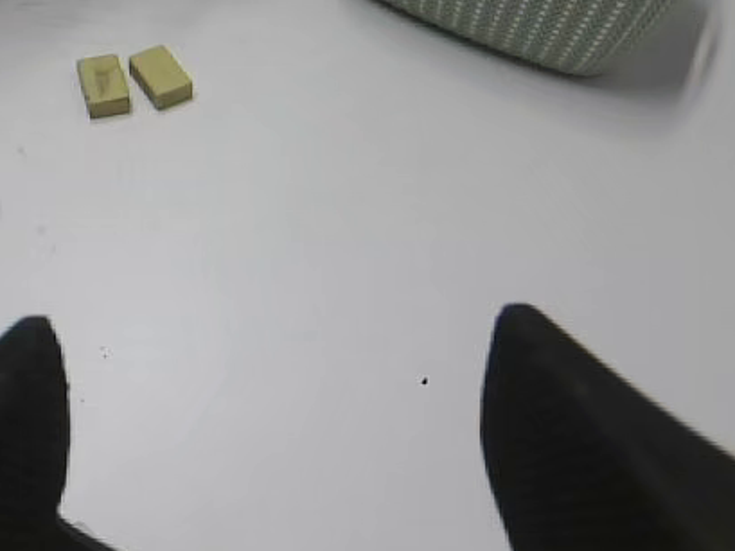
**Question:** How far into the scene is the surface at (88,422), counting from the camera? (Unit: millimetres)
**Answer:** 348 millimetres or so.

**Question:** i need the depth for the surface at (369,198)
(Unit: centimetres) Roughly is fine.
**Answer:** Maybe 43 centimetres.

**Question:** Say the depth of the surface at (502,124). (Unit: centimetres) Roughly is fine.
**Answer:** Its depth is about 48 centimetres.

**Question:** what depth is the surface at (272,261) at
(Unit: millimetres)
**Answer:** Around 404 millimetres.

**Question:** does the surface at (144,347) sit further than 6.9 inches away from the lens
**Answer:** Yes.

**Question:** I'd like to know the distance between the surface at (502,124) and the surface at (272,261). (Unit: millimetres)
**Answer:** That's roughly 156 millimetres.

